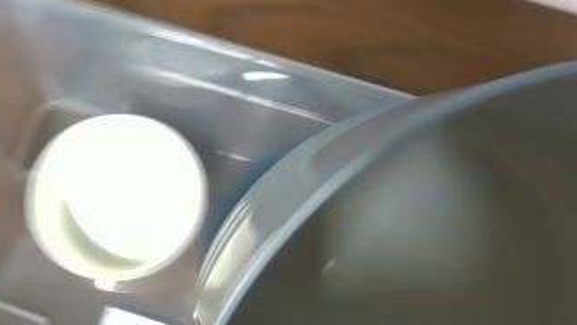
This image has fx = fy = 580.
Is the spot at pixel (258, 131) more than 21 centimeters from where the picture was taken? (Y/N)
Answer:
Y
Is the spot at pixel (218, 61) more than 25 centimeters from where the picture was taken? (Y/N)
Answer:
Y
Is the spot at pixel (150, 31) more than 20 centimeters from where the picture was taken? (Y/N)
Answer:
Y
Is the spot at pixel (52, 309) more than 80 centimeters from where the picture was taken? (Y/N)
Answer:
N
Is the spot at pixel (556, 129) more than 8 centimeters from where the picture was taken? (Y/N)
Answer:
Y
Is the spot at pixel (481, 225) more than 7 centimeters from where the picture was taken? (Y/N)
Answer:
Y
